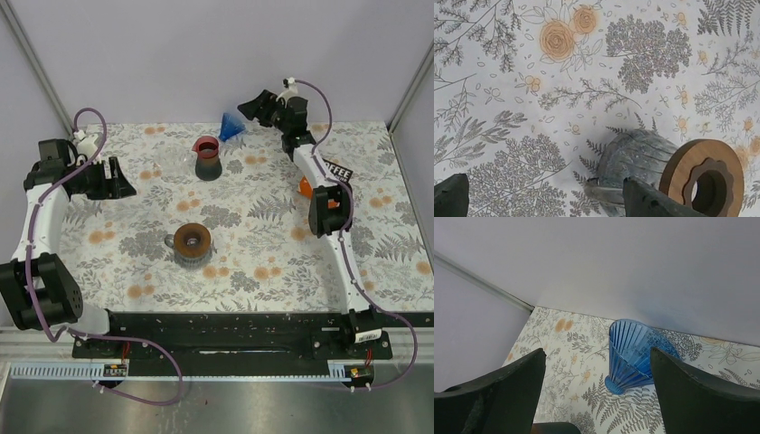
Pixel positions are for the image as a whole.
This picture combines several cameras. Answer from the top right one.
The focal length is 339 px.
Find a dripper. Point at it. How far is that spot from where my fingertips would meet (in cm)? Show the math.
Where the fingertips would meet: pixel (544, 182), depth ~ 14.9 cm
Dripper: pixel (651, 166), depth ~ 31.4 cm
Forward = object depth - fingertip depth = 31.4 - 14.9 = 16.5 cm
Right of the fingertips ~ 9.8 cm
Down from the fingertips ~ 0.6 cm
Total distance = sqrt(forward**2 + right**2 + down**2) = sqrt(16.5**2 + 9.8**2 + 0.6**2) = 19.2 cm
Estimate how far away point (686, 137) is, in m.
0.433
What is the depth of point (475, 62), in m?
0.310
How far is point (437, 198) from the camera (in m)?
0.110
